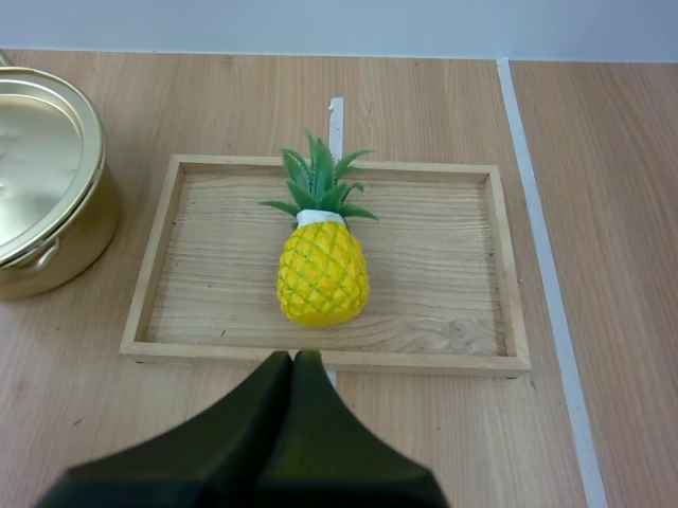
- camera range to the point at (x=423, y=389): 27.5 cm
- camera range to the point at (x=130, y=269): 31.3 cm
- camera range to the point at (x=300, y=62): 40.8 cm
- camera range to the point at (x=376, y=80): 39.8 cm
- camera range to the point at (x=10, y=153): 26.4 cm
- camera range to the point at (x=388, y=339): 28.2 cm
